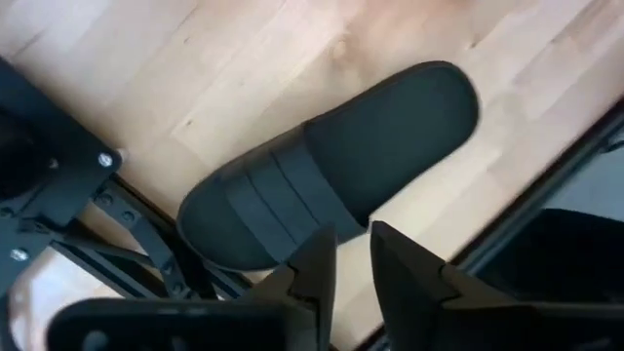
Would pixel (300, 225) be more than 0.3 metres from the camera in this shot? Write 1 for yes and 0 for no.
0
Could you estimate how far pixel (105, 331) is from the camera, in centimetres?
4 centimetres
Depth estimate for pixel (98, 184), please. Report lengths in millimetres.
248 millimetres
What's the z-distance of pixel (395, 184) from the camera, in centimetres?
27 centimetres
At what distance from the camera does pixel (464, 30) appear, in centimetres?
27 centimetres
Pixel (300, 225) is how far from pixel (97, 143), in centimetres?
17 centimetres
